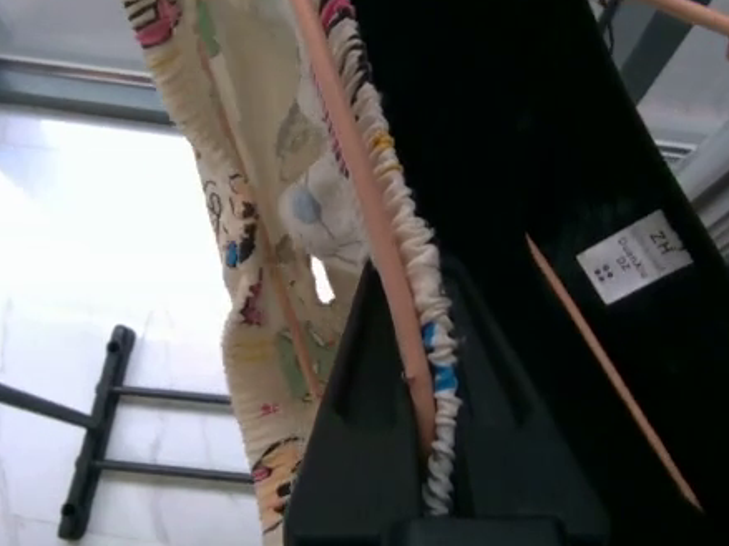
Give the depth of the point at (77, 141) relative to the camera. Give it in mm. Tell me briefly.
The camera is separated from the point at (77, 141) by 1240 millimeters.

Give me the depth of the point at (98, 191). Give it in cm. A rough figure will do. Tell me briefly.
Along the camera's viewing axis, the point at (98, 191) is 119 centimeters out.

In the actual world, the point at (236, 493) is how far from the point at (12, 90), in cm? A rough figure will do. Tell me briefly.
The Euclidean distance from the point at (236, 493) to the point at (12, 90) measures 105 centimeters.

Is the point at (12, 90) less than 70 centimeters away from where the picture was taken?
no

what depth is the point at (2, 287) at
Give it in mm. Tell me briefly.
Seen from the camera, the point at (2, 287) lies at a depth of 1101 millimeters.

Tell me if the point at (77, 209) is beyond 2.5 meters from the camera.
no

